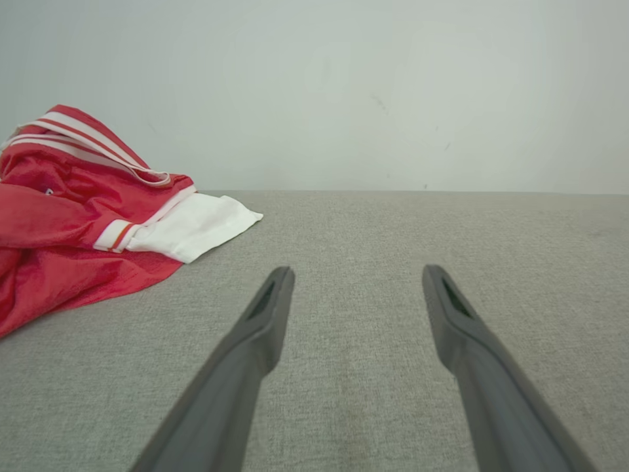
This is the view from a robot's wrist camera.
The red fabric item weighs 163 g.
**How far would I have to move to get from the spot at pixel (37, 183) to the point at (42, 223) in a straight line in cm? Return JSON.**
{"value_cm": 6.6}

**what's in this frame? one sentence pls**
A crumpled red and white piece of fabric lies at the left of a grey surface in front of a pale wall, with two grey gripper fingers in the foreground.

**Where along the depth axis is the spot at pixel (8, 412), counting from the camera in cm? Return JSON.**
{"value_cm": 17.3}

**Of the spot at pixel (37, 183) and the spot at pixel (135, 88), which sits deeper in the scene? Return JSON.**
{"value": "spot at pixel (135, 88)"}

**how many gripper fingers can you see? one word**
Two

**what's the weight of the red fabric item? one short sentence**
The red fabric item weighs 163 g.

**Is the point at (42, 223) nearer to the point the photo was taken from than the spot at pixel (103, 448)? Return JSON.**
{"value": false}

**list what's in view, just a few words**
red and white fabric, grey surface, pale wall, gripper fingers

